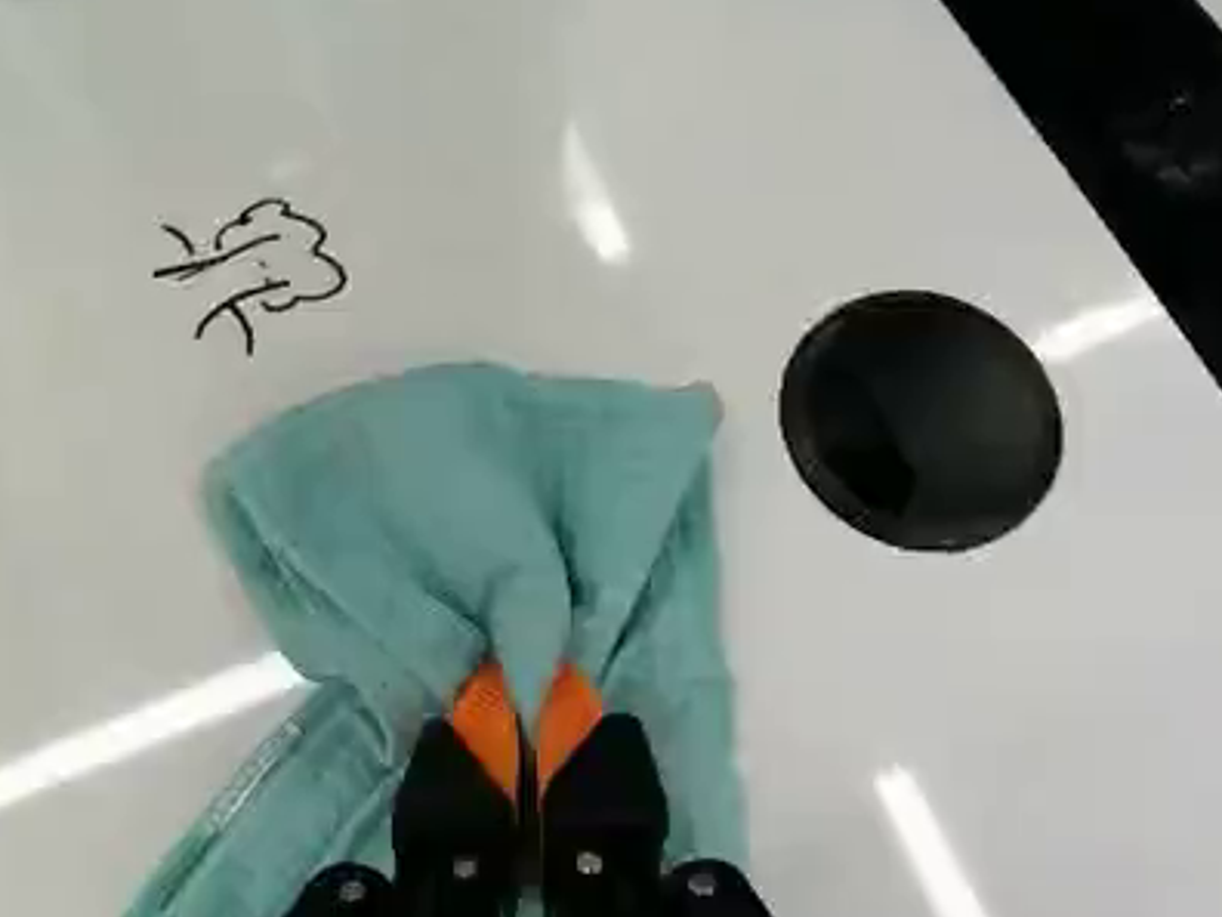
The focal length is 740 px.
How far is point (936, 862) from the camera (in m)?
0.206
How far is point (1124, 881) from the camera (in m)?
0.205
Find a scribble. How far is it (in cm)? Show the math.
Position in the image: (257, 273)
Edges: (197, 294), (316, 216)
Size in pixels = √((316 − 197)² + (294 − 216)²) = 142 px
Real size ≈ 4.9 cm
Depth = focal length × real size / size in pixels = 740 × 4.9 / 142 = 25.5 cm
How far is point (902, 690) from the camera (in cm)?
21.8
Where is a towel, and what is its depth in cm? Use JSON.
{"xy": [445, 504], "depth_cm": 19.9}
